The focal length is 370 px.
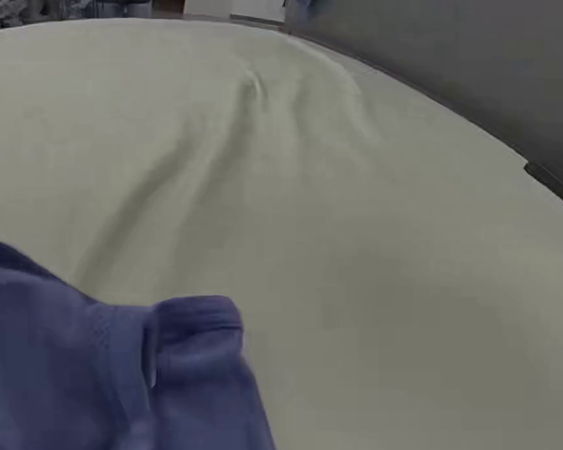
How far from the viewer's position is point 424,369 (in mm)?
165

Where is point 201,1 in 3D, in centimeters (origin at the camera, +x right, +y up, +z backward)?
(-138.4, 429.9, -614.8)

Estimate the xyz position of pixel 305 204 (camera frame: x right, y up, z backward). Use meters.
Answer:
(0.016, 0.014, -0.254)

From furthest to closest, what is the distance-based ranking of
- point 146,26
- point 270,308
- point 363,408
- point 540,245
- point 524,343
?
point 146,26
point 540,245
point 524,343
point 270,308
point 363,408

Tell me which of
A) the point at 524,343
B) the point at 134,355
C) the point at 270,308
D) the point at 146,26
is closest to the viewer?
the point at 134,355

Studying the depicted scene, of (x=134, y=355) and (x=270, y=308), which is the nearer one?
(x=134, y=355)

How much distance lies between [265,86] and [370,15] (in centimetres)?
64.7

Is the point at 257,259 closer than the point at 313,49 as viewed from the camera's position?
Yes

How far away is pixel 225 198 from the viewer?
236 mm

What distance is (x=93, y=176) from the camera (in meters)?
0.225

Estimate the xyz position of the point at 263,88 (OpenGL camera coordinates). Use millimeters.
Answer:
(-21, 185, -480)

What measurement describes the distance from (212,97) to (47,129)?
184 mm

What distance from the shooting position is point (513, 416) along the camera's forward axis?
153 mm

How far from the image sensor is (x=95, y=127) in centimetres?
28.7

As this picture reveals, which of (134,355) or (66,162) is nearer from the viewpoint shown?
(134,355)

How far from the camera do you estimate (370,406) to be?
142 mm

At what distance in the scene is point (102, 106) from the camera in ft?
1.080

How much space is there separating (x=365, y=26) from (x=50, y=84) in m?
0.858

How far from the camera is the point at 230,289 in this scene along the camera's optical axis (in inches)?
6.83

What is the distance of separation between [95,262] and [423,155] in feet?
1.246

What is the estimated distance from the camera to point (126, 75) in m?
0.429

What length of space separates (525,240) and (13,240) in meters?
0.426

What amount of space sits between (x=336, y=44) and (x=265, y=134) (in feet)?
2.907
